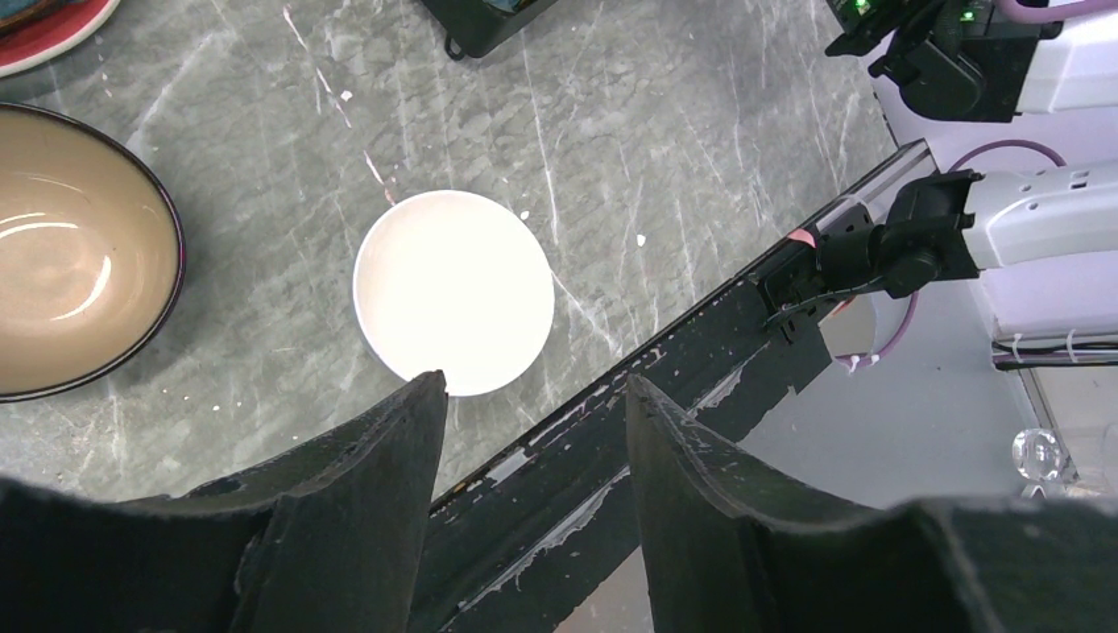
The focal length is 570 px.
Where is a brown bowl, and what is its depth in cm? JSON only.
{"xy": [91, 230], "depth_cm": 28.3}
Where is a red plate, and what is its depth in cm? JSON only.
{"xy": [48, 36], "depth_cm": 27.3}
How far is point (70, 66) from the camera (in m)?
0.298
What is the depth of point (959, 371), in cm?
68.9
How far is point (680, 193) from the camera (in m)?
0.502
